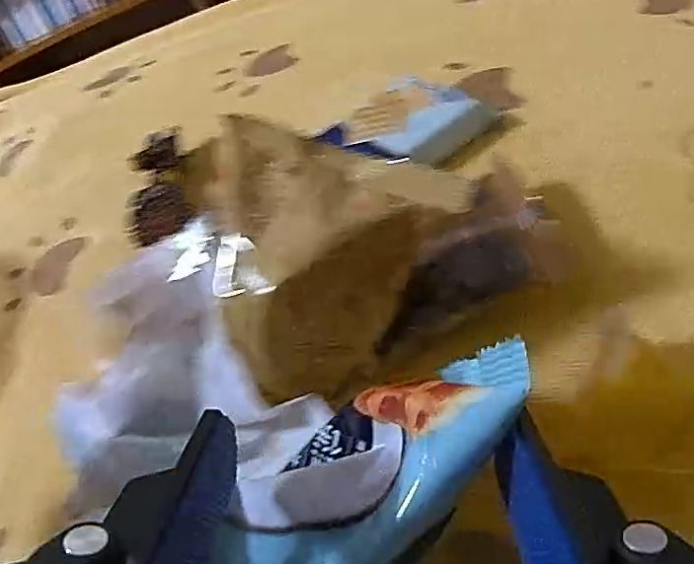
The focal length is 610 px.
I'd like the distance from the camera to the light blue snack packet at pixel [361, 563].
10.2 cm.

quick q: point [470, 144] farther from cam than point [241, 385]? Reply YES or NO.
YES.

How far is it from point [650, 205] over to the light blue snack packet at pixel [361, 563]?
17.0 cm.

Point [294, 83] is it farther from camera than point [650, 205]? Reply YES or NO.
YES.

Point [297, 404] — depth?
15.2 cm.

Less than 20 cm from the camera: is that where point [342, 504] is? Reply YES or NO.
YES.

